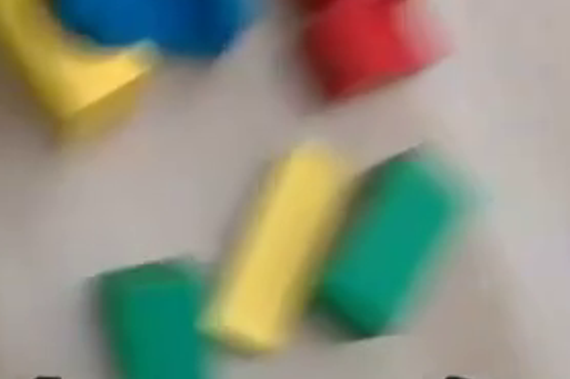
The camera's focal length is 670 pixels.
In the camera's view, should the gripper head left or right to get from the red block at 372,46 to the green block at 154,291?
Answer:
left
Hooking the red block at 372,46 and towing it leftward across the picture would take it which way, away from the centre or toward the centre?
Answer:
toward the centre
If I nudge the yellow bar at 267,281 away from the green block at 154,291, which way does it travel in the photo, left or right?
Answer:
right
